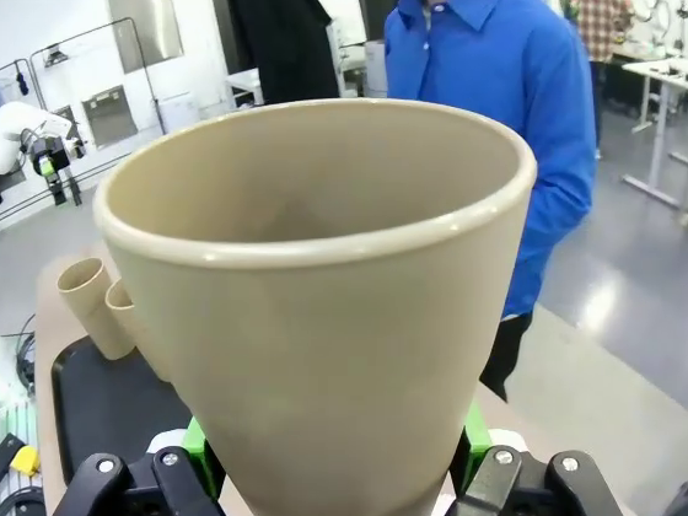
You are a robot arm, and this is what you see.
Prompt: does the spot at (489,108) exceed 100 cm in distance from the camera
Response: no

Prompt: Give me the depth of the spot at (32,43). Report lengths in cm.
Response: 280.9 cm

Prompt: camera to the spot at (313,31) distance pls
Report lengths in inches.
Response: 81.2 in

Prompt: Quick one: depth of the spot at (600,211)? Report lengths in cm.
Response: 243.0 cm

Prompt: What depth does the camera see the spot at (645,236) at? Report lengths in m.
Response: 2.167 m

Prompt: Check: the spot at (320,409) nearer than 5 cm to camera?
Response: no

